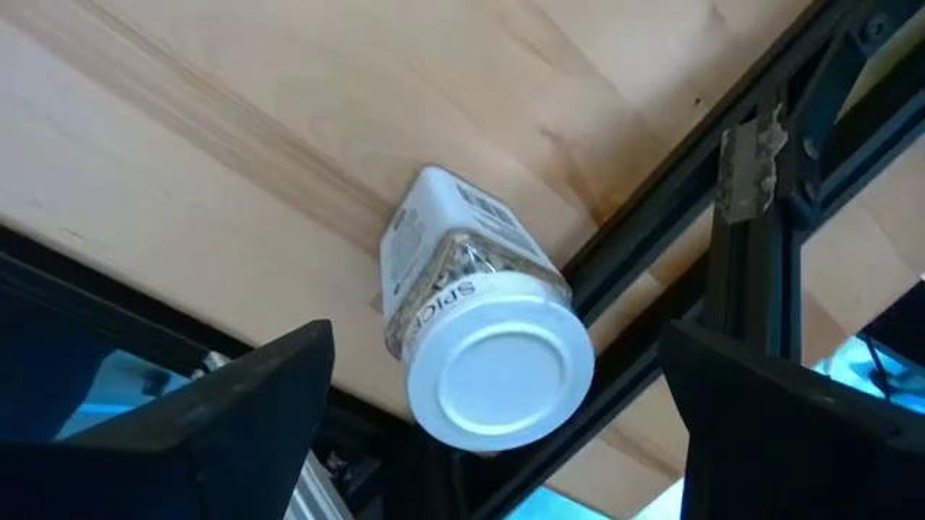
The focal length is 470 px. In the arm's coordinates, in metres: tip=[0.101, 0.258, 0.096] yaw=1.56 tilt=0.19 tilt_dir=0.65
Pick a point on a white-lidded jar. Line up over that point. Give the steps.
White-lidded jar: at (484, 325)
Spot straight below the gripper: (505, 339)
Error right in the picture ≈ -0.006 m
Error up in the picture ≈ 0.006 m
Picture right, in the arm's axes = (cos(yaw), sin(yaw)) = (cos(1.56), sin(1.56)) = (0.011, 1.000)
Picture up, in the arm's axes = (-sin(yaw), cos(yaw)) = (-1.000, 0.011)
Move = error right · picture right + error up · picture up = -0.006 · (0.011, 1.000) + 0.006 · (-1.000, 0.011) = (-0.006, -0.006) m
Target = tip + move = (0.101, 0.258) + (-0.006, -0.006) = (0.095, 0.252) m
Distance to move = √((-0.006)² + (-0.006)²) = 0.008 m
Lined up before the move (within 0.02 m)? 0.008 < 0.02, so yes
